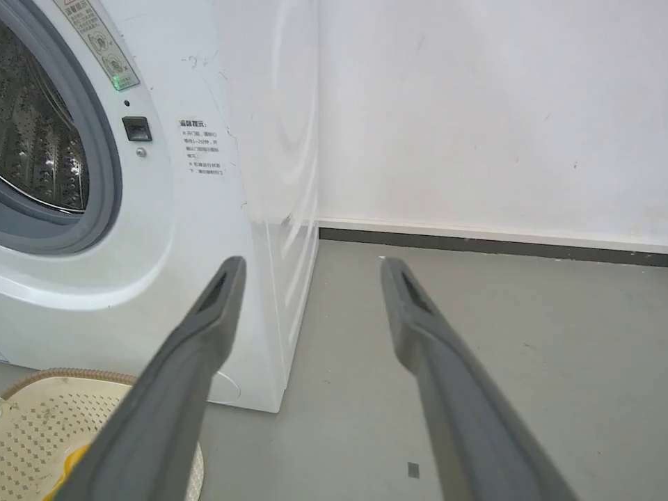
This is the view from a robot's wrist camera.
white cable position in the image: can't see any white cable
pixel (x=321, y=238) to pixel (x=380, y=470) dist (m): 0.580
pixel of the dark baseboard: (x=489, y=243)
pixel (x=241, y=65) range from camera (m): 0.267
